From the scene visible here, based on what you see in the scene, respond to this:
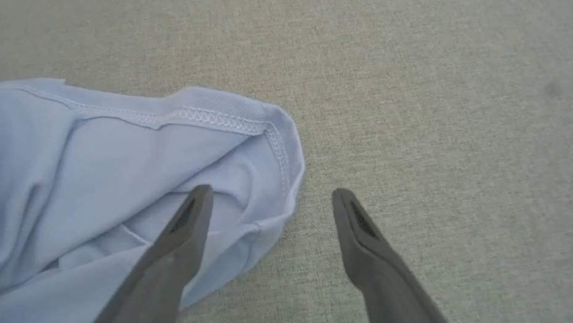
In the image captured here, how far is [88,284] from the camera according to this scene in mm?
121

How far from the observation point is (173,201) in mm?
143

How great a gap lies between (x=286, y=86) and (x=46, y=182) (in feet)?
0.444

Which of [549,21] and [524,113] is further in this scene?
[549,21]

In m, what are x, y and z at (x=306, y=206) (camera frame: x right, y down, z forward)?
(0.010, 0.022, 0.144)

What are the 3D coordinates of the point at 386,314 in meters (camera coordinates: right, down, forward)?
(0.023, 0.036, 0.071)

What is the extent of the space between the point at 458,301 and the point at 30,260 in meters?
0.192

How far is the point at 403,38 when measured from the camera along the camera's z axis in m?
0.193

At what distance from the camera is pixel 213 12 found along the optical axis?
0.210 meters

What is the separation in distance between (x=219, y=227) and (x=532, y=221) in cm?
14.4

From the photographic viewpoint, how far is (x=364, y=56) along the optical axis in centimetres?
18.6

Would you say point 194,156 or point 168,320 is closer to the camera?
point 168,320

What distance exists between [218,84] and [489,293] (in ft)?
0.556

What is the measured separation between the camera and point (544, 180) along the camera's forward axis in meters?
0.152

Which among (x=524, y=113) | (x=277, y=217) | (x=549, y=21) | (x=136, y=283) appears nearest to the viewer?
(x=136, y=283)

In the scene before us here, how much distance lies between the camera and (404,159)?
155 mm

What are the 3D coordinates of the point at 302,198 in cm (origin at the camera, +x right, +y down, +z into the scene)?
(0.8, 1.8, 14.6)

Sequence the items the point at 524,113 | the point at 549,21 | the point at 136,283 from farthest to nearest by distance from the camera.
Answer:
the point at 549,21 → the point at 524,113 → the point at 136,283

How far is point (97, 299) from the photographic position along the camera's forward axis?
0.120 metres

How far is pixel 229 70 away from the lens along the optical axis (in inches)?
7.19

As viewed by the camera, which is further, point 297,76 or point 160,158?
point 297,76

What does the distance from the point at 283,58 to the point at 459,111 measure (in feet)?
0.337

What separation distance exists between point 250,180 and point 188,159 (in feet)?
0.105
